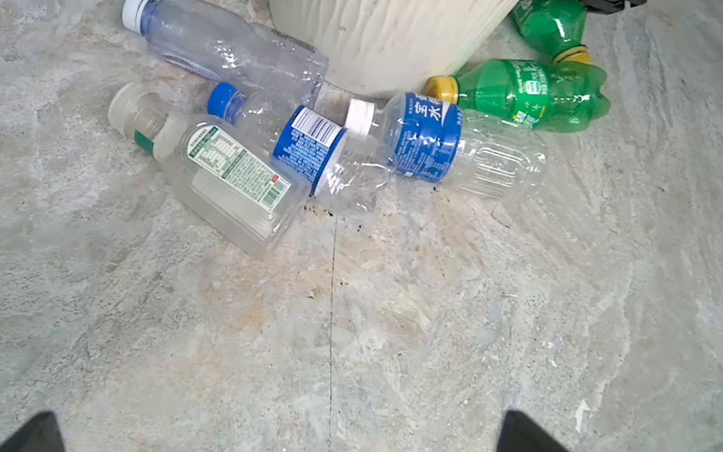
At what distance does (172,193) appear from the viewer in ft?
1.168

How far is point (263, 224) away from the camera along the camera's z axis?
31.5 cm

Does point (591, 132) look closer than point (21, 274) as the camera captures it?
No

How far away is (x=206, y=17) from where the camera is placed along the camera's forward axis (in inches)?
14.14

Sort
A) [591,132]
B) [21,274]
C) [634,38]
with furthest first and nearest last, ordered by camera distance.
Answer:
1. [634,38]
2. [591,132]
3. [21,274]

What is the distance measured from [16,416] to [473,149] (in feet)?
1.199

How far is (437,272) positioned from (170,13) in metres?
0.297

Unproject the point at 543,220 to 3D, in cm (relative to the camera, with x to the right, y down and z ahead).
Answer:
(15.6, -0.8, 45.2)

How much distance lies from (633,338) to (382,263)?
0.212 m

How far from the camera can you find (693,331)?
45.6 centimetres

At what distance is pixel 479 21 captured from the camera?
1.215 feet

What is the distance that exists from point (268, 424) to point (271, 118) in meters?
0.203

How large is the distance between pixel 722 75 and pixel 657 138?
148mm

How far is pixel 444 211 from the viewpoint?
424 mm

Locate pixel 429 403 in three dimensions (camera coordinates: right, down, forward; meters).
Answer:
(0.044, 0.116, 0.367)

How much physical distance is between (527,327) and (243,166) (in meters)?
0.255

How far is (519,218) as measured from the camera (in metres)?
0.445

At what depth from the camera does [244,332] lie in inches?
13.45

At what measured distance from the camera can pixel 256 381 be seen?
334 mm

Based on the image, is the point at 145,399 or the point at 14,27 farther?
the point at 14,27

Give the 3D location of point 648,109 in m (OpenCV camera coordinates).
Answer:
(0.294, -0.118, 0.540)

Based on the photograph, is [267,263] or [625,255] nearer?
[267,263]

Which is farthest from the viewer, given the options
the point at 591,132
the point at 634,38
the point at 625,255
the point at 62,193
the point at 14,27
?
the point at 634,38
